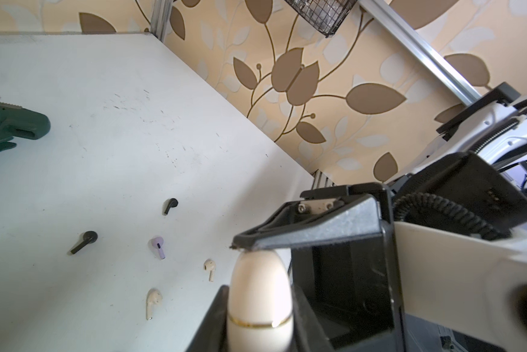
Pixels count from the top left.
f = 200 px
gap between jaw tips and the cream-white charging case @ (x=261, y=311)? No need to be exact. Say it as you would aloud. three centimetres
